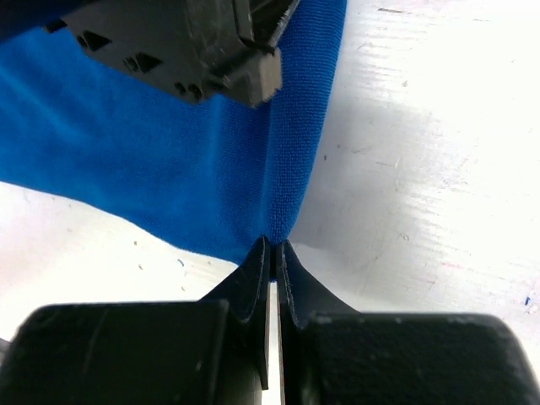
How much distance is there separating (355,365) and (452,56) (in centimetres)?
14.5

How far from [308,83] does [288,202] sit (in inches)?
1.92

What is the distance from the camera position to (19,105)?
0.641 feet

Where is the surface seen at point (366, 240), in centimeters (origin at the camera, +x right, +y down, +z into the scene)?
(4.5, 1.6, 16.5)

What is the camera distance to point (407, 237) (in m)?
0.159

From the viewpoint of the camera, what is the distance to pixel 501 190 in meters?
0.142

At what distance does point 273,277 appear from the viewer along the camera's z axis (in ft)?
0.446

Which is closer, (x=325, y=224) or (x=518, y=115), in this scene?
(x=518, y=115)

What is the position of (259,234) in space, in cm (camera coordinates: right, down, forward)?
(-0.8, 1.2, 14.7)

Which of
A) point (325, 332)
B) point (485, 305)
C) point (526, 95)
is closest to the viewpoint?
point (325, 332)

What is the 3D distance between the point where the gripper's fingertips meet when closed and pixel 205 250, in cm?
4.6

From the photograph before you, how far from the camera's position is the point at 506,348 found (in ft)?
0.102

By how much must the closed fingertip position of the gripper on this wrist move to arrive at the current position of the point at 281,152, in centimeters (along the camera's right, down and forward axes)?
(0.3, -4.0, -1.5)

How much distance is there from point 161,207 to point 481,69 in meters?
0.159

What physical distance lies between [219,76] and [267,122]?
7.8 cm

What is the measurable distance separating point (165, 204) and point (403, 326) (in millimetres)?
155

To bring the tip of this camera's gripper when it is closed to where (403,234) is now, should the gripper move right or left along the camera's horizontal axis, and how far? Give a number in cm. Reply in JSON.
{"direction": "right", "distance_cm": 6.2}

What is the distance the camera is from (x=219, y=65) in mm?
63

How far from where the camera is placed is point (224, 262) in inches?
7.60

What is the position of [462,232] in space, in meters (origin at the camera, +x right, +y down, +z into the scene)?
(0.085, 0.011, 0.151)

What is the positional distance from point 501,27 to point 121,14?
138 mm

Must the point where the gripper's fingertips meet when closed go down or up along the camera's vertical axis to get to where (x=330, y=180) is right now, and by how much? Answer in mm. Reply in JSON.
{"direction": "up", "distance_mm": 31}

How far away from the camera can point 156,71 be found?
0.070m

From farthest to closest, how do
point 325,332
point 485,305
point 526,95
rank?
1. point 485,305
2. point 526,95
3. point 325,332

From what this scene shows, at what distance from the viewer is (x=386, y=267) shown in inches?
6.53

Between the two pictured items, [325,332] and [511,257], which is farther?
[511,257]

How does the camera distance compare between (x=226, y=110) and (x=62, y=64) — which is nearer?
(x=226, y=110)
